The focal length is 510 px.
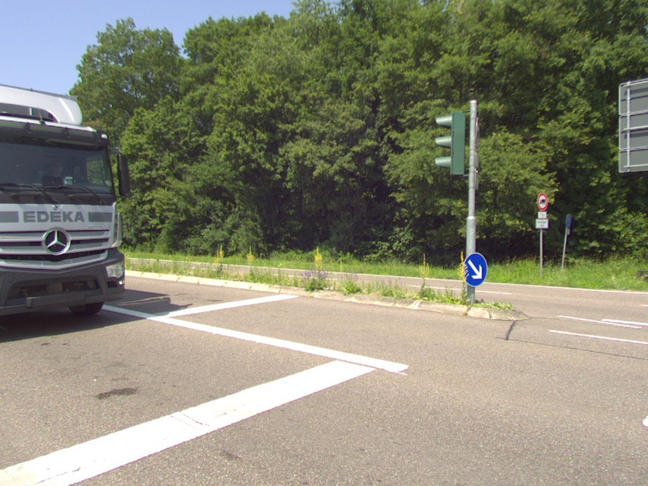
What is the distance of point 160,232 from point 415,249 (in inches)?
1016

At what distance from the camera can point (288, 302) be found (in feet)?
33.3

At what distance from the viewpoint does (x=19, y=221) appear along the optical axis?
7.15 m

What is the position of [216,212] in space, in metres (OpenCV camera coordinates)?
(-8.00, -2.21, 37.89)

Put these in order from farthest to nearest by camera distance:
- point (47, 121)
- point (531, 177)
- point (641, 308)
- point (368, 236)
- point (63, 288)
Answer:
1. point (368, 236)
2. point (531, 177)
3. point (641, 308)
4. point (47, 121)
5. point (63, 288)

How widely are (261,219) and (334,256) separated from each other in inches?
236

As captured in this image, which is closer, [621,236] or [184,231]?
[621,236]

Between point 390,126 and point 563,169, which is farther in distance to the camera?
point 390,126

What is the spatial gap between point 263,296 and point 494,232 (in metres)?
20.6

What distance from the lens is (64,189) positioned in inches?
302

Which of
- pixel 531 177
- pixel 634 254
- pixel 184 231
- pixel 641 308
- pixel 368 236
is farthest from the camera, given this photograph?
pixel 184 231

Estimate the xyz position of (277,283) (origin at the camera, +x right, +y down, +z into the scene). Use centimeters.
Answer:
(-110, 92, 1211)

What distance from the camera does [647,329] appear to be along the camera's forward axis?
8049 mm

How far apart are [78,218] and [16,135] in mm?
1404

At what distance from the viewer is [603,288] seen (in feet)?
52.3

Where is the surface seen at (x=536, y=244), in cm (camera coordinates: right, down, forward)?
(1090, 7, 2668)

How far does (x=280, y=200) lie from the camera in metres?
34.1

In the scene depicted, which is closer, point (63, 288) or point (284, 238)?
point (63, 288)

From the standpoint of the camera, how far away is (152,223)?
139 ft

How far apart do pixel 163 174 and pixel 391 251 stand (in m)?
23.1

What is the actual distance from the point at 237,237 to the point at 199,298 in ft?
84.8

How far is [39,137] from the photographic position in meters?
7.60

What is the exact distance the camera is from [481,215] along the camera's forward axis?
921 inches
